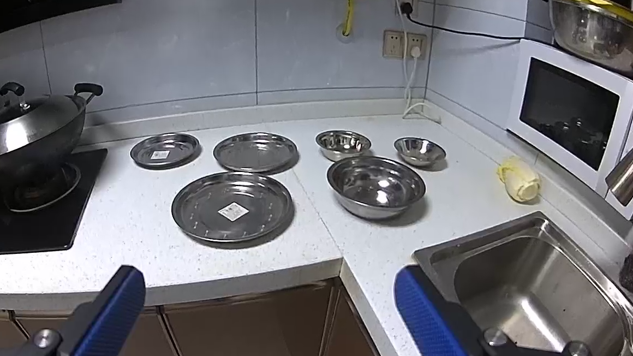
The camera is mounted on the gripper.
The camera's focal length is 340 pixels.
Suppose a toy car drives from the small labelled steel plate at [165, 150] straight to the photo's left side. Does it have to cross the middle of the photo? no
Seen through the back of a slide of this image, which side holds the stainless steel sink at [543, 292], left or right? left
